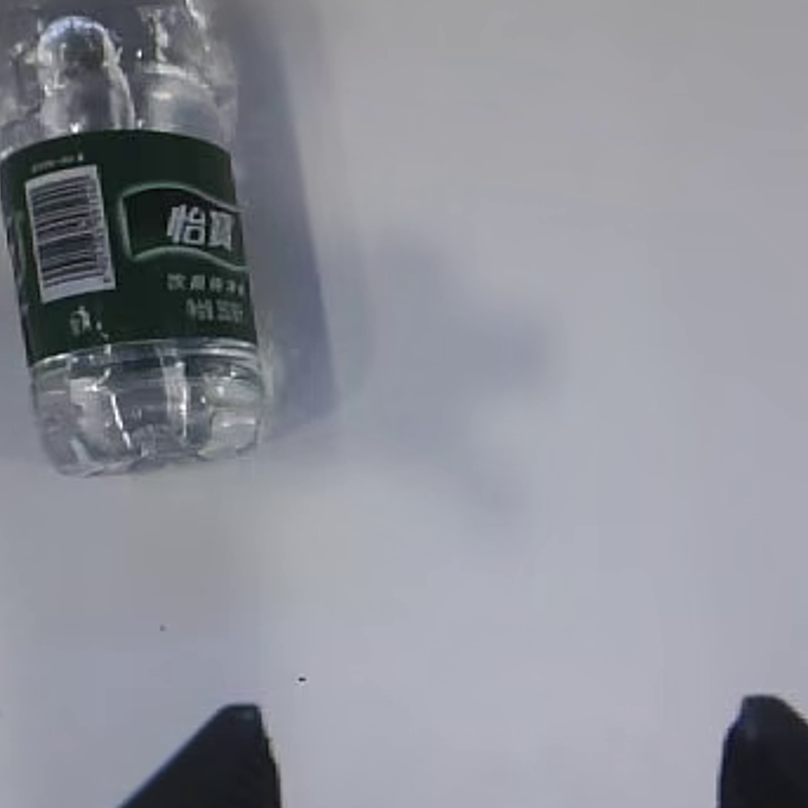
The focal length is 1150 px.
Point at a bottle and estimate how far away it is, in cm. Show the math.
Location: (109, 67)
Edge pixels: (8, 229), (237, 200)
Size in the image = √((237 - 8)² + (229 - 200)²) = 231 px
Real size ≈ 5.8 cm
Distance from the camera = focal length · real size / size in the image = 1150 · 5.8 / 231 = 28.9 cm
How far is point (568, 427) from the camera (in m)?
0.36
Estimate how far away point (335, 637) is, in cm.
35.2
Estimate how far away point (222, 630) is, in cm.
35.0
